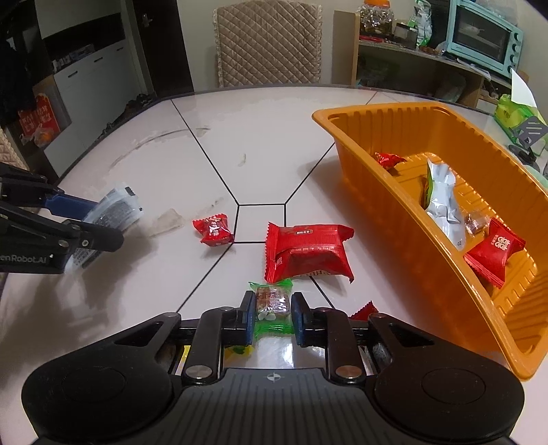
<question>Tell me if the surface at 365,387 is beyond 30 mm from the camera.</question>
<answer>Yes.</answer>
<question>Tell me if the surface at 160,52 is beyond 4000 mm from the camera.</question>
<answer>No.</answer>
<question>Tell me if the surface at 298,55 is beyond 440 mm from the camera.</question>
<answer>Yes.</answer>
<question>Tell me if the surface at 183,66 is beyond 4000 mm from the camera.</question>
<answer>No.</answer>
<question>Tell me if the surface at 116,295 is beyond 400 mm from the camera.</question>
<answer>No.</answer>
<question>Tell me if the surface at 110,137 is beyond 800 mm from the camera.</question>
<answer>No.</answer>
